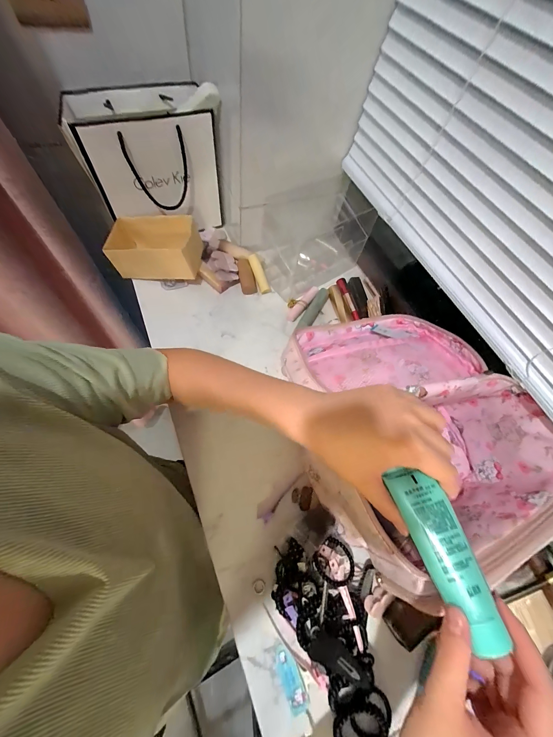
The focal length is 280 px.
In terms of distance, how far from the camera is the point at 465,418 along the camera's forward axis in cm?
40.6

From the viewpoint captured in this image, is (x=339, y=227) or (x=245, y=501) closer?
(x=245, y=501)

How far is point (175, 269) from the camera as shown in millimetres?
464

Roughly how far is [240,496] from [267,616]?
0.125 m

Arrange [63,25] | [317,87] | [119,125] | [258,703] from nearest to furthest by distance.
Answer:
[258,703] < [317,87] < [119,125] < [63,25]

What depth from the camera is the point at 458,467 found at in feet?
1.308

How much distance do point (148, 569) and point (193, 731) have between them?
1.353 metres

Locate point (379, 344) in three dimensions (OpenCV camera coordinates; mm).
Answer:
(138, -32, 379)

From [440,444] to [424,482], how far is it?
0.037 m

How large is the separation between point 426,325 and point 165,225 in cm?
46.4

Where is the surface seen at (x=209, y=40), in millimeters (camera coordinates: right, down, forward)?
(-93, -459, 395)

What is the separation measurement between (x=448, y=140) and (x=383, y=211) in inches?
4.20

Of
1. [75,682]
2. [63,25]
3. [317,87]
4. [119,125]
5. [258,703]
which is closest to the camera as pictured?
[75,682]

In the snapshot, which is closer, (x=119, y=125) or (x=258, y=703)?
(x=258, y=703)

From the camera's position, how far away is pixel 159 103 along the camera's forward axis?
1.500ft

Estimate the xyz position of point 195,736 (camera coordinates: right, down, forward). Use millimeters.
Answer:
(-281, 1277, 979)

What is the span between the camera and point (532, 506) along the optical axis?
10.68 inches

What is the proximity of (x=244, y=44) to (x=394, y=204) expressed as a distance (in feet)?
0.827

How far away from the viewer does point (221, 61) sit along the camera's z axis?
1.514 feet

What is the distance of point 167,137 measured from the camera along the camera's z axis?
0.401 m

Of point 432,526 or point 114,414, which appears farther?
point 114,414

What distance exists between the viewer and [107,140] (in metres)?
0.392

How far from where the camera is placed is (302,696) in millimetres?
280
